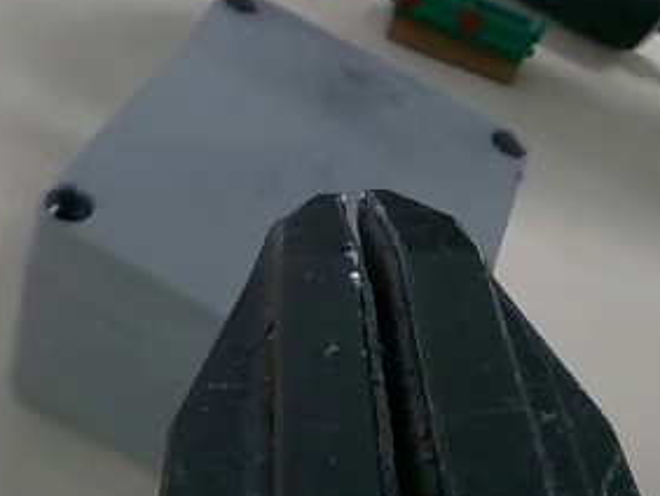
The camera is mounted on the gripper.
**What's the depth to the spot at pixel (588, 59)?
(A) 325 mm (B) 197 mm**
A

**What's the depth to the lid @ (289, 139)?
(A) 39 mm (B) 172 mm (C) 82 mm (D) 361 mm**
B

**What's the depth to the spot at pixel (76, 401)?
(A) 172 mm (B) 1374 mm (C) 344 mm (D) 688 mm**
A

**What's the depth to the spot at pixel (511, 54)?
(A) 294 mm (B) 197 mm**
A

